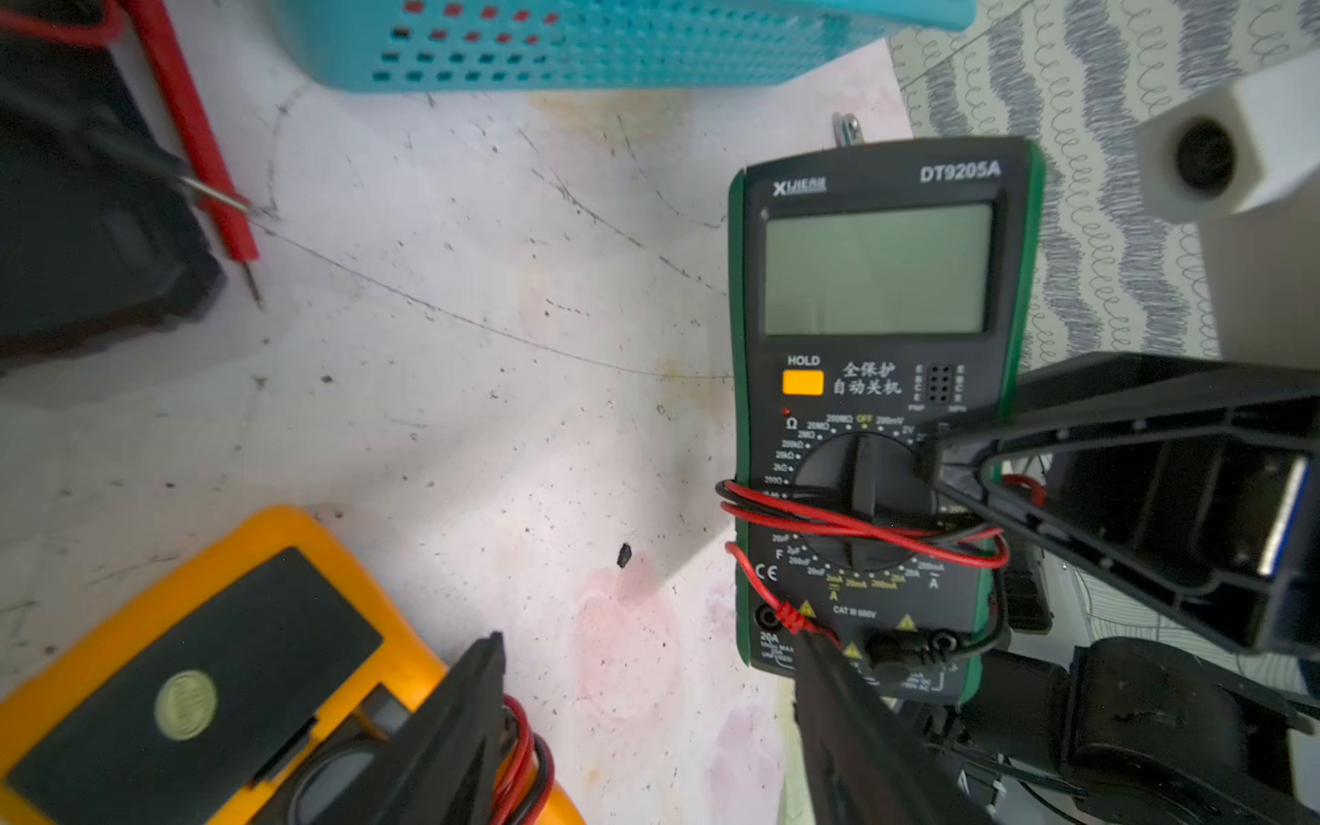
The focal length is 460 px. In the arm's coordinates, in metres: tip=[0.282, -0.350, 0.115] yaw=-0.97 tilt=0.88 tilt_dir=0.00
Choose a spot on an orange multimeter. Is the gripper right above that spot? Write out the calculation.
Orange multimeter: pixel (263, 668)
Going straight down, the gripper lands at: (501, 594)
Offset right in the image ~ -0.067 m
Offset up in the image ~ -0.005 m
Image right, in the arm's axes = (cos(yaw), sin(yaw)) = (cos(-0.97), sin(-0.97)) = (0.565, -0.825)
Image up, in the arm's axes = (-sin(yaw), cos(yaw)) = (0.825, 0.565)
Move = offset right * image right + offset up * image up = -0.067 * (0.565, -0.825) + (-0.005) * (0.825, 0.565) = (-0.042, 0.052) m
Goal = tip + move = (0.282, -0.350) + (-0.042, 0.052) = (0.240, -0.298) m
Distance to move = sqrt((-0.042)**2 + 0.052**2) = 0.067 m
Lined up (within 0.02 m)? 0.067 >= 0.02, so no
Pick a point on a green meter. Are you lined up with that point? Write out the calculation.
Green meter: pixel (882, 238)
Going straight down, the gripper lands at: (501, 594)
Offset right in the image ~ 0.070 m
Offset up in the image ~ 0.105 m
Image right, in the arm's axes = (cos(yaw), sin(yaw)) = (cos(-0.97), sin(-0.97)) = (0.565, -0.825)
Image up, in the arm's axes = (-sin(yaw), cos(yaw)) = (0.825, 0.565)
Move = offset right * image right + offset up * image up = 0.070 * (0.565, -0.825) + 0.105 * (0.825, 0.565) = (0.126, 0.002) m
Goal = tip + move = (0.282, -0.350) + (0.126, 0.002) = (0.408, -0.348) m
Distance to move = sqrt(0.126**2 + 0.002**2) = 0.126 m
Lined up (within 0.02 m)? 0.126 >= 0.02, so no
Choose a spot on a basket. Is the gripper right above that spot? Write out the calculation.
Basket: pixel (364, 44)
Going straight down, the gripper lands at: (501, 594)
Offset right in the image ~ -0.066 m
Offset up in the image ~ 0.155 m
Image right, in the arm's axes = (cos(yaw), sin(yaw)) = (cos(-0.97), sin(-0.97)) = (0.565, -0.825)
Image up, in the arm's axes = (-sin(yaw), cos(yaw)) = (0.825, 0.565)
Move = offset right * image right + offset up * image up = -0.066 * (0.565, -0.825) + 0.155 * (0.825, 0.565) = (0.091, 0.142) m
Goal = tip + move = (0.282, -0.350) + (0.091, 0.142) = (0.373, -0.208) m
Distance to move = sqrt(0.091**2 + 0.142**2) = 0.169 m
Lined up (within 0.02 m)? 0.169 >= 0.02, so no
